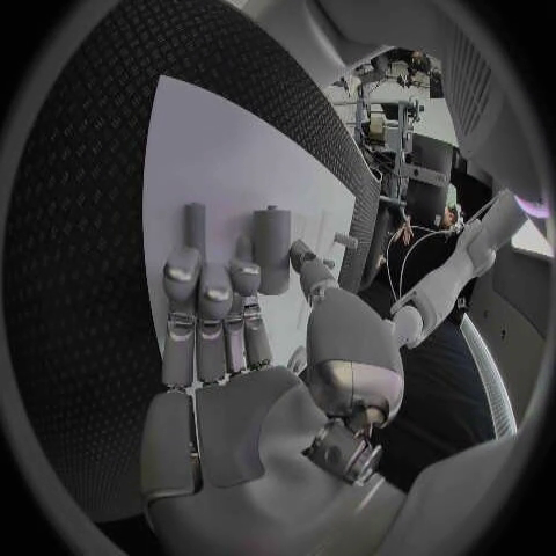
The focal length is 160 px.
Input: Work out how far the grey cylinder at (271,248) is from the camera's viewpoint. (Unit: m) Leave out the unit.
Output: 0.132
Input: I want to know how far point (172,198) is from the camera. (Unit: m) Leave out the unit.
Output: 0.086
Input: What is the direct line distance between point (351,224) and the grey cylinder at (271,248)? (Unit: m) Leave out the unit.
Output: 0.300
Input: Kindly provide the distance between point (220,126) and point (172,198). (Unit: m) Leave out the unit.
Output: 0.056
